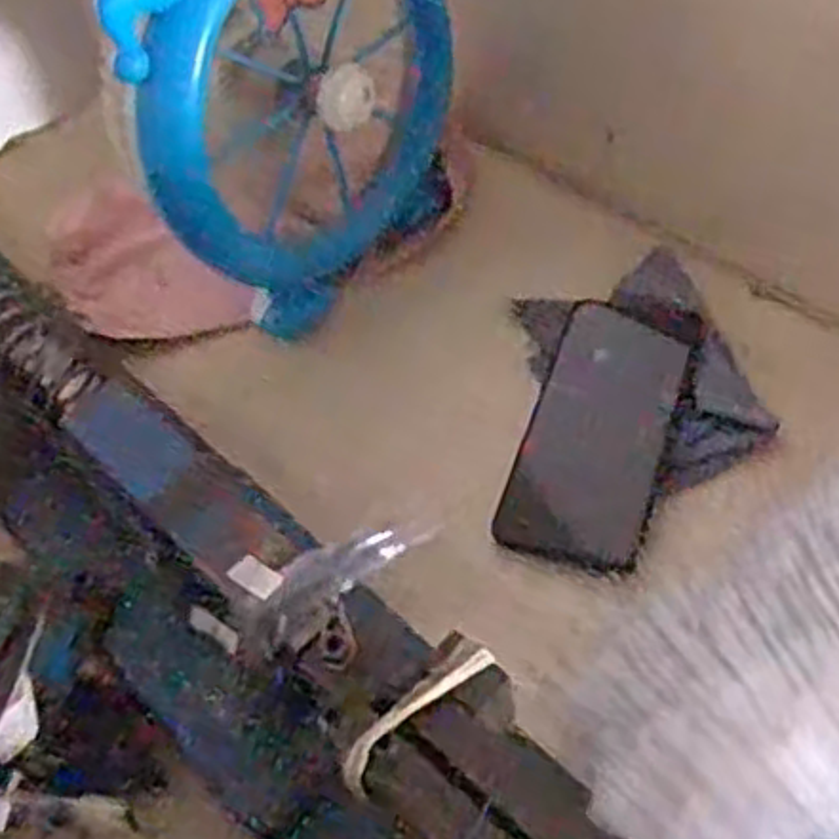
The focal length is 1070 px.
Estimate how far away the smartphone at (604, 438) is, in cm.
57.2
